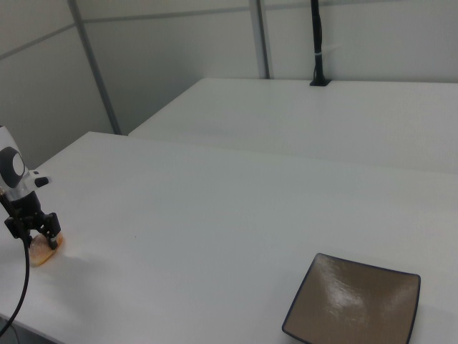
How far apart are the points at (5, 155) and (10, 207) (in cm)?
18.0
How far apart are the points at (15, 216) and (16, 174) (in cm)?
17.1
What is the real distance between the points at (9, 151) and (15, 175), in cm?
6.0
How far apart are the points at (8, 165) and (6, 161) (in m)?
0.009
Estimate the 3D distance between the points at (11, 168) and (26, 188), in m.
0.126
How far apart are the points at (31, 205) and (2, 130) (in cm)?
20.3
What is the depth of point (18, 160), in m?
1.002
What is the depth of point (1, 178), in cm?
94.4
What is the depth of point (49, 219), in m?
1.115
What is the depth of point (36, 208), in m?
1.113
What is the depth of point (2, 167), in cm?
94.5
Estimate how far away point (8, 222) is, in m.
1.144
